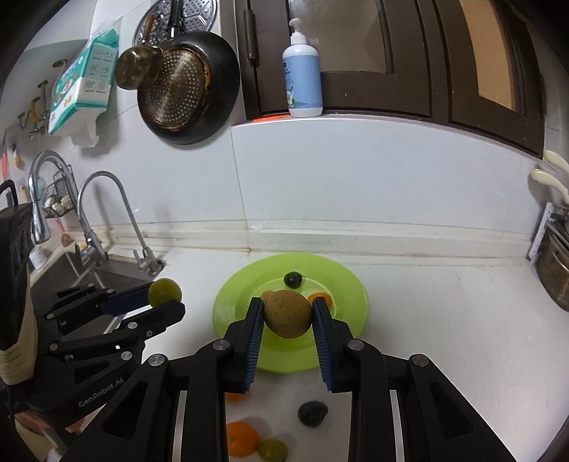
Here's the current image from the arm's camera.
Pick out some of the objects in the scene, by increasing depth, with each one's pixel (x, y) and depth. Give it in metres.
dark purple fruit: [312, 414], 0.161 m
orange fruit: [229, 397], 0.185 m
green plate: [278, 354], 0.236 m
black frying pan: [195, 90], 0.257 m
dark purple fruit: [293, 280], 0.327 m
chrome faucet: [149, 262], 0.410 m

